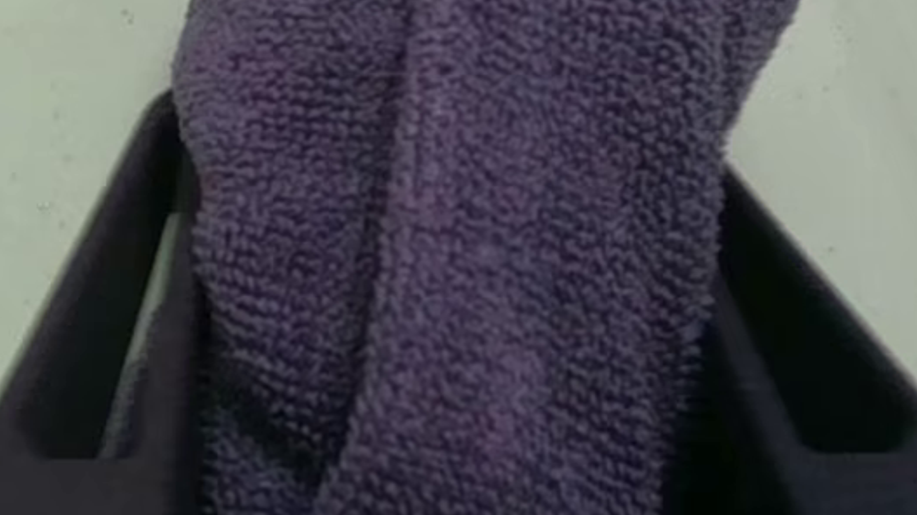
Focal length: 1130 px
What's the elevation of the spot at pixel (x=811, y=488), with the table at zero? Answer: 0.046 m
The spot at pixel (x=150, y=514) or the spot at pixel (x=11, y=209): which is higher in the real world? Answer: The spot at pixel (x=150, y=514)
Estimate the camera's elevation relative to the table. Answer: 0.132 m
